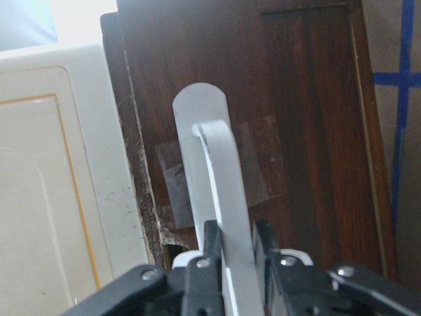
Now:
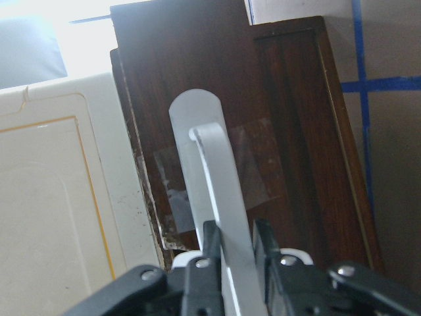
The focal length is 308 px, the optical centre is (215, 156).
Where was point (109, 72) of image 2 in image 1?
[99, 44]
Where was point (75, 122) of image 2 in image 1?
[56, 102]
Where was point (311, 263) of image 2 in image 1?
on the gripper
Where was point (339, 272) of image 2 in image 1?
on the gripper
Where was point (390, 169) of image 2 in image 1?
out of view
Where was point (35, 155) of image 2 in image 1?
[6, 139]
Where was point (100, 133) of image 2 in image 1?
[86, 117]
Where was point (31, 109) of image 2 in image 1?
[1, 83]
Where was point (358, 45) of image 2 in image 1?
[403, 28]
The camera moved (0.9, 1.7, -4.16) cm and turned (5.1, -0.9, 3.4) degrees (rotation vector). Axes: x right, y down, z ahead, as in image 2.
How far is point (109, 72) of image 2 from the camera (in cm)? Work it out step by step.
Match in image 1: (99, 44)
Lens distortion: small
Corrected for the turn = (99, 44) rotated by (-5.1, 0.9, -3.4) degrees = (102, 81)
Shift in y = 81 - 72 = 9 px, too small to triangulate
Depth by eye ≈ 27.2 cm
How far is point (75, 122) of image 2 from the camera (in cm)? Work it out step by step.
Match in image 1: (56, 102)
Lens distortion: small
Corrected for the turn = (56, 102) rotated by (-5.1, 0.9, -3.4) degrees = (62, 139)
Shift in y = 139 - 122 = 17 px
Pixels from centre = 139 - 156 = -17 px
Depth = (focal length · move down - pixels from centre · move ahead) / shift = (308 · 1.7 - (-17) · (-4.16)) / 17 = (523.6 - 70.72) / 17 = 452.88 / 17 = 26.6 cm
